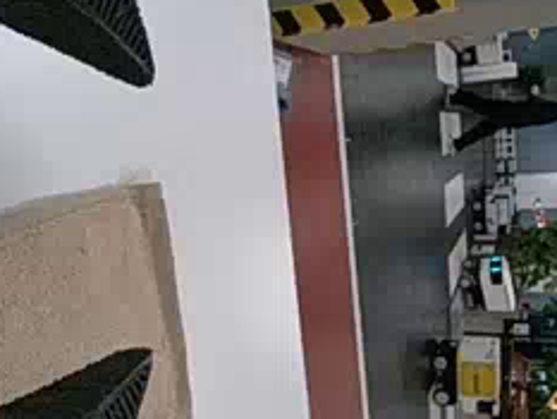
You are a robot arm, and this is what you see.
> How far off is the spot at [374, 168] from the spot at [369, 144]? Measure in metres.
Approx. 0.20 meters.
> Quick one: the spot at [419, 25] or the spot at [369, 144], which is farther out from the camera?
The spot at [369, 144].
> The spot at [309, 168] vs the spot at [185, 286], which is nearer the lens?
The spot at [185, 286].
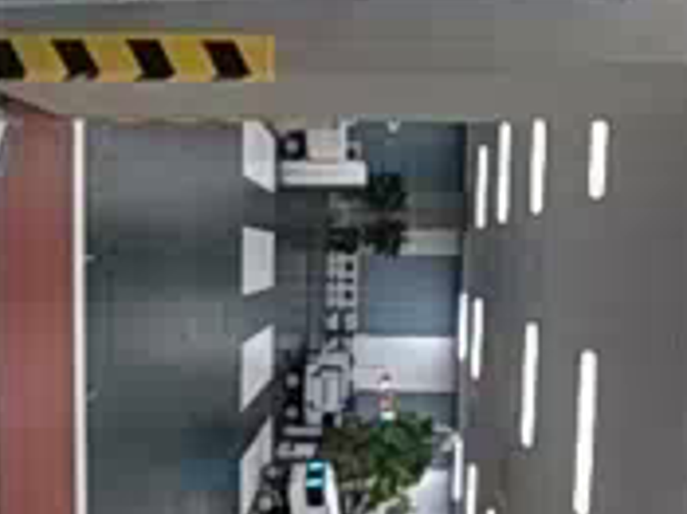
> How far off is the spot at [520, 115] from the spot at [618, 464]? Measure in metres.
Approx. 3.62 meters.
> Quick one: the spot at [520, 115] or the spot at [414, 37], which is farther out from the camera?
The spot at [520, 115].
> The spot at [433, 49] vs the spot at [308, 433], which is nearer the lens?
The spot at [433, 49].
